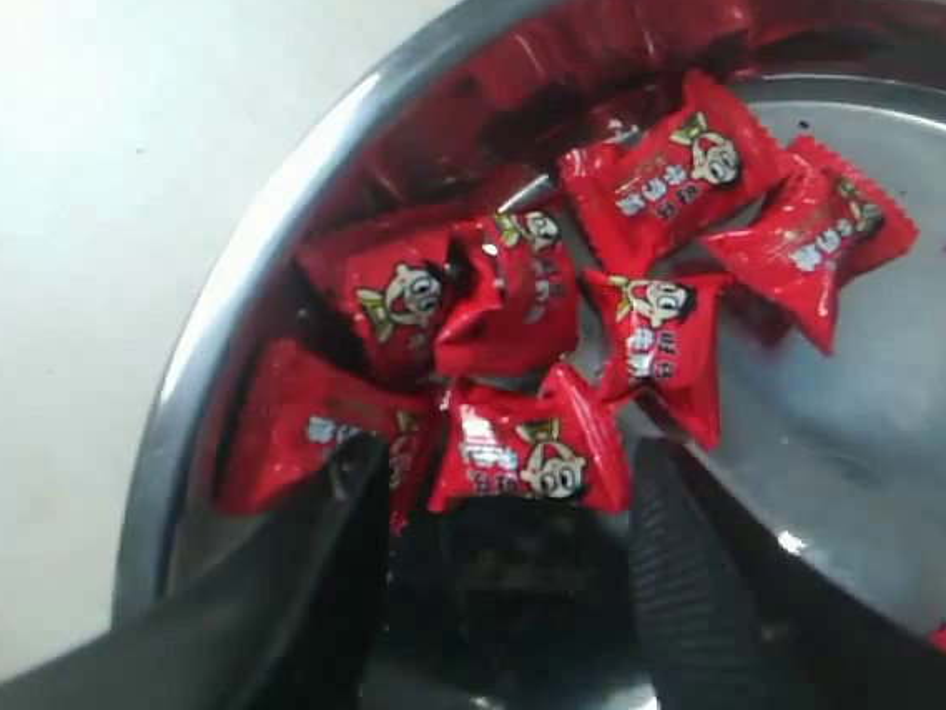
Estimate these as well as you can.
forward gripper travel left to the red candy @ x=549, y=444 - 2.6 cm.
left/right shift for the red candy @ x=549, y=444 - 0.6 cm to the right.
